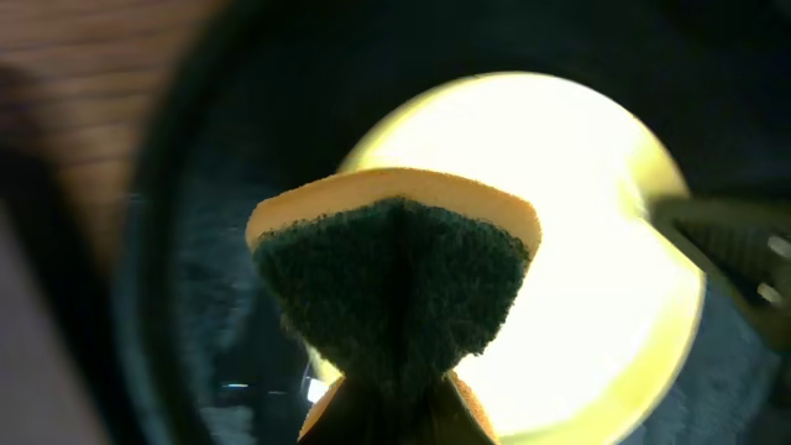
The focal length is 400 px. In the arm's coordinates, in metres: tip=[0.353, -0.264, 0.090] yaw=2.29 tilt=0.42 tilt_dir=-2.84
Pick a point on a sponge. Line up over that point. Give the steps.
Sponge: at (394, 278)
Where the gripper would land: (394, 365)
Error right in the image ≈ -0.004 m
Error up in the image ≈ 0.026 m
Image right, in the arm's axes = (cos(yaw), sin(yaw)) = (cos(2.29), sin(2.29)) = (-0.659, 0.752)
Image up, in the arm's axes = (-sin(yaw), cos(yaw)) = (-0.752, -0.659)
Move = error right × image right + error up × image up = -0.004 × (-0.659, 0.752) + 0.026 × (-0.752, -0.659) = (-0.017, -0.020) m
Target = tip + move = (0.353, -0.264) + (-0.017, -0.020) = (0.336, -0.284) m
Length of the move = √((-0.017)² + (-0.020)²) = 0.026 m
Lined up before the move (within 0.02 m)? 0.026 ≥ 0.02, so no
